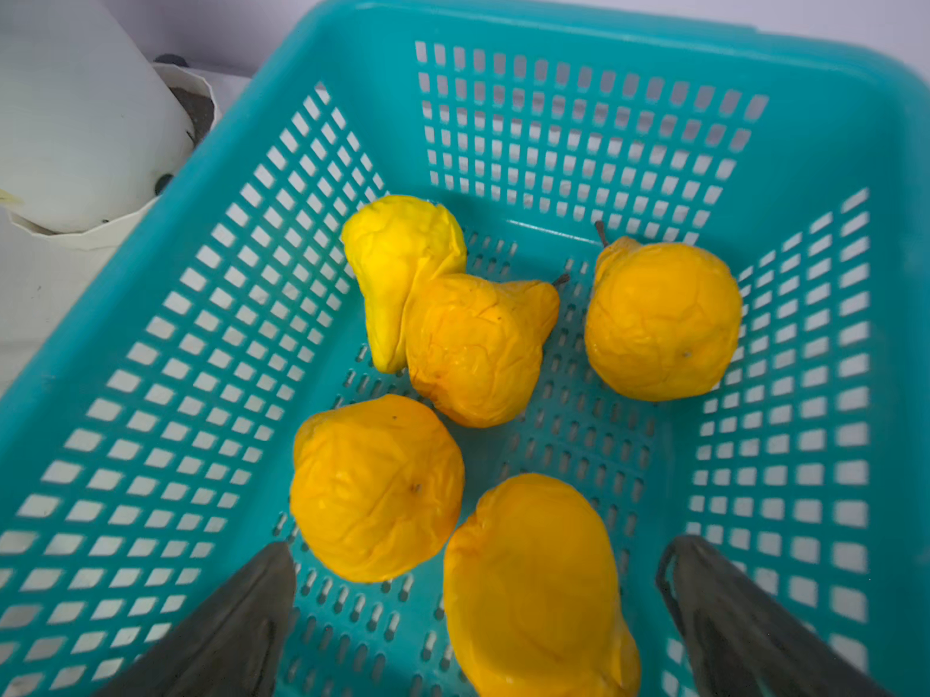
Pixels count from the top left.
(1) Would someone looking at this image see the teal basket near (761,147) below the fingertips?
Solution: no
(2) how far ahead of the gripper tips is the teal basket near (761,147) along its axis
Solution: 13.0 cm
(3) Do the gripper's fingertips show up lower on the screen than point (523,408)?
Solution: yes
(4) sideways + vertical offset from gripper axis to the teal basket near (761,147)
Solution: 12.3 cm to the right, then 7.8 cm up
